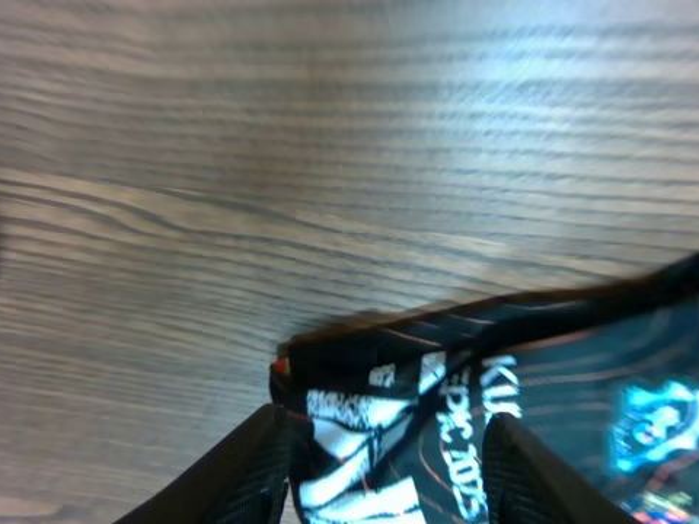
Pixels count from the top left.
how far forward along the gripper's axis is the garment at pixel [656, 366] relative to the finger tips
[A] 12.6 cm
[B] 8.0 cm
B
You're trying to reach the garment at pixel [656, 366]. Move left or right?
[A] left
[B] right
B
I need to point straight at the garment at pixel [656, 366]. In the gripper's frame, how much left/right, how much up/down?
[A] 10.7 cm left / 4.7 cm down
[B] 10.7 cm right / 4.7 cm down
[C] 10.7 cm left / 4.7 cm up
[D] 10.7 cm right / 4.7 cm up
B
